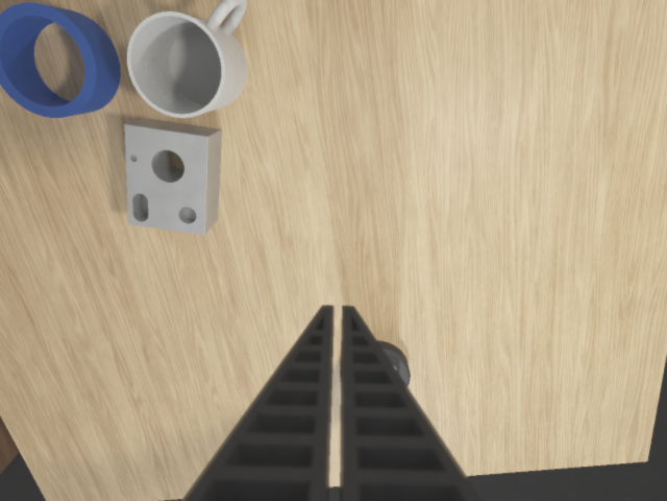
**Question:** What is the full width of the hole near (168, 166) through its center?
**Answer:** 3.2 cm

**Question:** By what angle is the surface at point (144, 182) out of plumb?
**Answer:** 90 degrees

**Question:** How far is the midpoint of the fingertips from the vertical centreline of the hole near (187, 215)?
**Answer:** 16.2 cm

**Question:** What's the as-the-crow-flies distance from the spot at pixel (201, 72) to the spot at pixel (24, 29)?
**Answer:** 16.1 cm

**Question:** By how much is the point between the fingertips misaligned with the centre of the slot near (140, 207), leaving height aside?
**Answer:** 20.6 cm

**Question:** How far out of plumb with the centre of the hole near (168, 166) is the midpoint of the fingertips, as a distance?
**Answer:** 16.8 cm

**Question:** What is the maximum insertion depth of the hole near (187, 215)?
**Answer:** 1.5 cm

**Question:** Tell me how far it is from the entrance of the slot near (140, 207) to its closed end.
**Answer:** 2.3 cm

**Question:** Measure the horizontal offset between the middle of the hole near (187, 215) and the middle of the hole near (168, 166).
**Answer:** 5.1 cm

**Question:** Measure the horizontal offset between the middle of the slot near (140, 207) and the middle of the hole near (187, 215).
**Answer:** 4.7 cm

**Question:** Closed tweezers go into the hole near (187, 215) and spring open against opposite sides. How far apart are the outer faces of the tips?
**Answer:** 1.8 cm

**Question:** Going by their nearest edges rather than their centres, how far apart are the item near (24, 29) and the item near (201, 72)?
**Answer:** 4.8 cm

